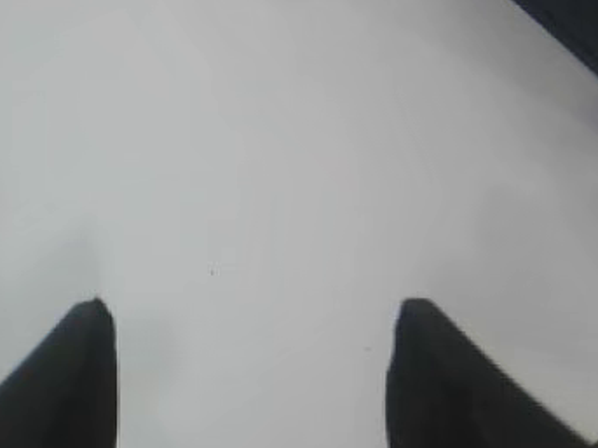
Prompt: Less than 100 cm between the lens and the surface at (497, 70)?
Response: yes

Prompt: Less than 12 cm between the lens and the surface at (74, 427)?
Response: yes

Prompt: Less than 20 cm between the lens and the surface at (464, 75)?
Response: no

Prompt: Less than 60 cm between the lens and the surface at (504, 227)?
Response: yes

Prompt: Less than 24 cm between the lens and the surface at (101, 271)?
Response: no

